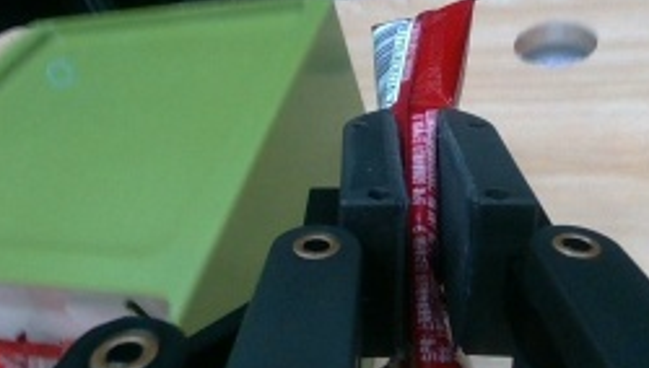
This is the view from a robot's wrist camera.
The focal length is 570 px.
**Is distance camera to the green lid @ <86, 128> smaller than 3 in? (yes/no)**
No

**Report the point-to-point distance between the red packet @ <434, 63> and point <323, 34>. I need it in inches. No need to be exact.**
3 in or so.

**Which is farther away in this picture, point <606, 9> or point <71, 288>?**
Point <606, 9> is farther.

